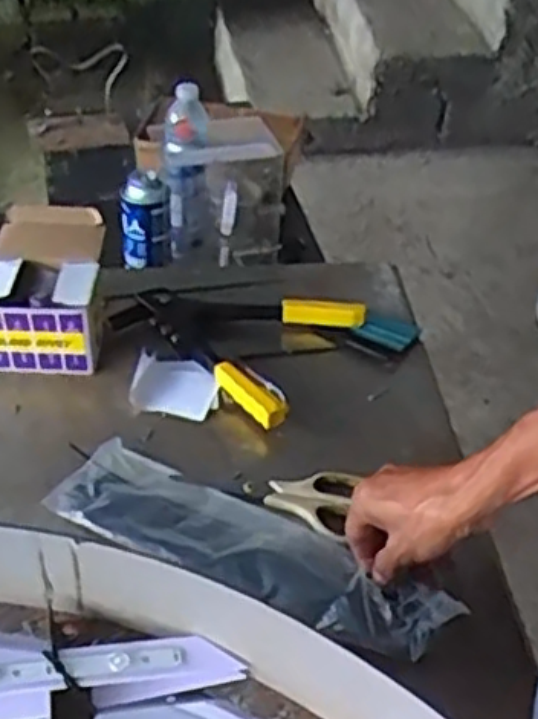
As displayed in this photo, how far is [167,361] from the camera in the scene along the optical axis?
0.920m

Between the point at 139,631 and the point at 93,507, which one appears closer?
the point at 139,631

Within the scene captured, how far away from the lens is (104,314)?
0.964 m

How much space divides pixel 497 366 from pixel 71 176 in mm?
1153

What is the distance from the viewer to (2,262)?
926mm

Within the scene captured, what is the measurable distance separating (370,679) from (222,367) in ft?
1.396

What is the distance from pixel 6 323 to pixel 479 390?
151.9 centimetres

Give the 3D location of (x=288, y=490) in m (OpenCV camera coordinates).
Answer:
(0.017, 0.113, 0.784)

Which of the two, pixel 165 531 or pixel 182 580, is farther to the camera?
pixel 165 531

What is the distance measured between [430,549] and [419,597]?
0.245 ft

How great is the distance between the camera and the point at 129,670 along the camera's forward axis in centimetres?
53.2

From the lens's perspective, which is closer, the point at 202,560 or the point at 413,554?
the point at 413,554

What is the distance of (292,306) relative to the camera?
0.985 m

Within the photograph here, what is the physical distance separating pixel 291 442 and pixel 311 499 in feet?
0.297

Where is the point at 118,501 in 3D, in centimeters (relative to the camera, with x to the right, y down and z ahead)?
(-12.9, 12.1, 76.8)

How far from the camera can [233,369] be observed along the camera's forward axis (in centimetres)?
86.9

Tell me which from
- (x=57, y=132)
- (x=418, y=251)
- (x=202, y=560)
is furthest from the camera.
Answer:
(x=418, y=251)

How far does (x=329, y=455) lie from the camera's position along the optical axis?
2.818ft

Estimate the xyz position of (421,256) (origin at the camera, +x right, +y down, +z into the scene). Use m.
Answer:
(0.420, -0.281, 2.623)

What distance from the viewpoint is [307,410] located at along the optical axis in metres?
0.900

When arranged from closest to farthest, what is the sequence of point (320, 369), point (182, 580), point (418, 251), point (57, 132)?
point (182, 580), point (320, 369), point (57, 132), point (418, 251)

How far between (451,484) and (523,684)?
0.627ft

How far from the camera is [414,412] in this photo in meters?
0.898
